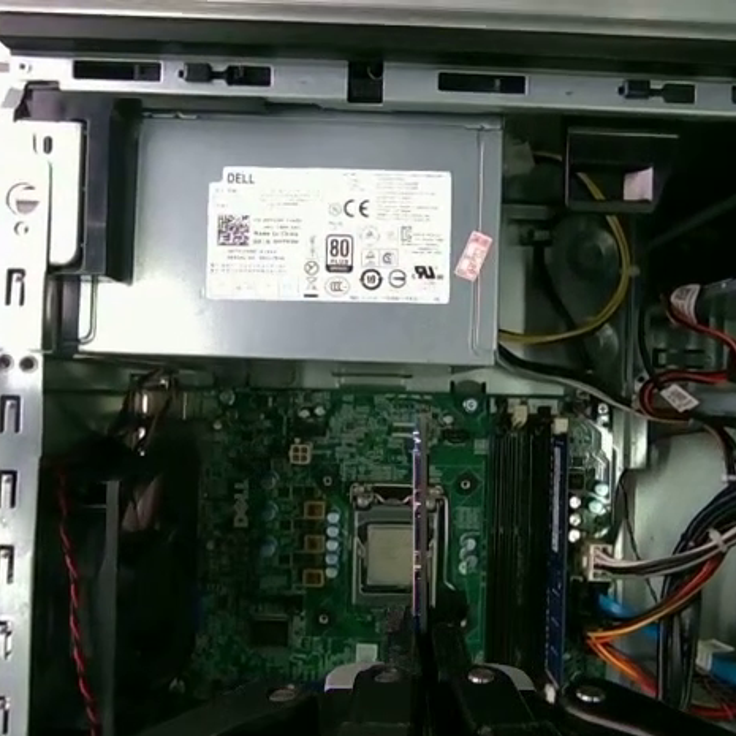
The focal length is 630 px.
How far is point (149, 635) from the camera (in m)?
0.243
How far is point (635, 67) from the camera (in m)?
0.192
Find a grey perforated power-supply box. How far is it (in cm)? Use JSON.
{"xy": [309, 236], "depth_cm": 20.0}
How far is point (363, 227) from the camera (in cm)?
20.0
